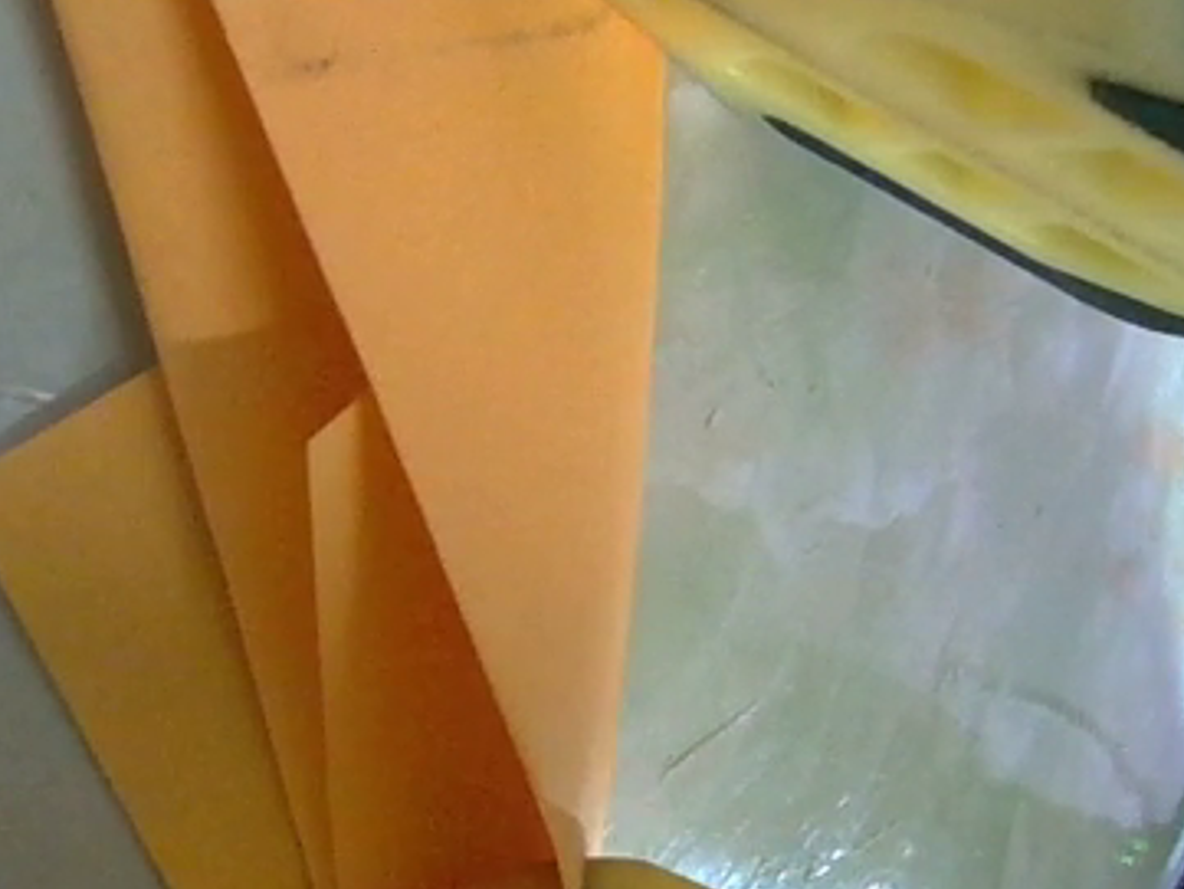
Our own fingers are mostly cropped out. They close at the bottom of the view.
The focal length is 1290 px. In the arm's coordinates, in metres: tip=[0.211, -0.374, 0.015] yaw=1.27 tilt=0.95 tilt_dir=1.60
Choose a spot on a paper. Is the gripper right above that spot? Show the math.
Paper: at (86, 529)
Where the gripper would land: (579, 851)
Gap right in the picture ~ -0.035 m
Gap up in the picture ~ 0.033 m
Picture right, in the arm's axes = (cos(yaw), sin(yaw)) = (cos(1.27), sin(1.27)) = (0.296, 0.955)
Picture up, in the arm's axes = (-sin(yaw), cos(yaw)) = (-0.955, 0.296)
Move = gap right * picture right + gap up * picture up = -0.035 * (0.296, 0.955) + 0.033 * (-0.955, 0.296) = (-0.042, -0.024) m
New position = tip + move = (0.211, -0.374) + (-0.042, -0.024) = (0.169, -0.398) m
Length of the move = sqrt((-0.042)**2 + (-0.024)**2) = 0.048 m
Lined up (within 0.02 m)? 0.048 >= 0.02, so no
